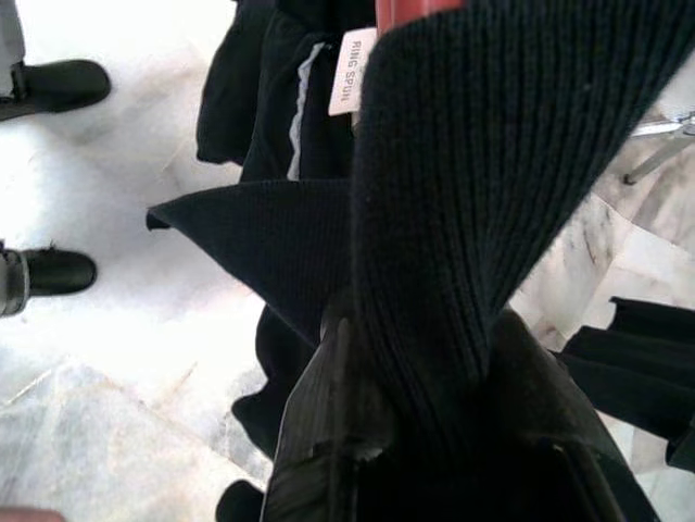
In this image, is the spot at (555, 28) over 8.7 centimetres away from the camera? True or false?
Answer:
False.
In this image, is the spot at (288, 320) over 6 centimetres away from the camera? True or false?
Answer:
True.
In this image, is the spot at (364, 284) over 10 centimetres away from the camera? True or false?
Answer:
False.
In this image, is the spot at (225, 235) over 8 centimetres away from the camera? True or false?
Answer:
True.
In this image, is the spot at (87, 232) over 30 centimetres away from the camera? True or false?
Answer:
True.
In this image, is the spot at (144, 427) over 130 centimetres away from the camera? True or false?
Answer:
False.
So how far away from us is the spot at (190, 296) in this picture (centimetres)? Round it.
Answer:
71
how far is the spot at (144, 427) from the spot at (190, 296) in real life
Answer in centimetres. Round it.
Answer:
22
